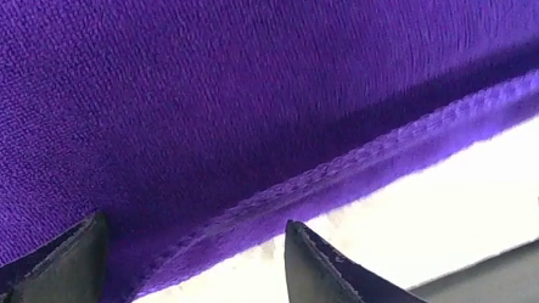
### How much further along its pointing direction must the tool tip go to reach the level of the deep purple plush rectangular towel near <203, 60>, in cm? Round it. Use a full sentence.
The along-axis distance from the fingertips to the deep purple plush rectangular towel near <203, 60> works out to 2 cm.

